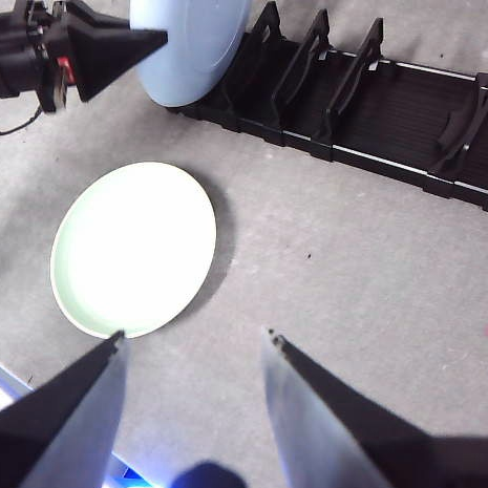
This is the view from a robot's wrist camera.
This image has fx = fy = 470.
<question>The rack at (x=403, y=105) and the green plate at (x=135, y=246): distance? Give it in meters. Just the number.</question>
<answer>0.310</answer>
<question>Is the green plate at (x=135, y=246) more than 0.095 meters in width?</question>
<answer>yes</answer>
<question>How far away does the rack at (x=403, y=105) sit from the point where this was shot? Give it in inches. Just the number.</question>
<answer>18.1</answer>
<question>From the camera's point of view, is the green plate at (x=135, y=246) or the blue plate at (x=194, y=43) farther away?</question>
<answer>green plate</answer>
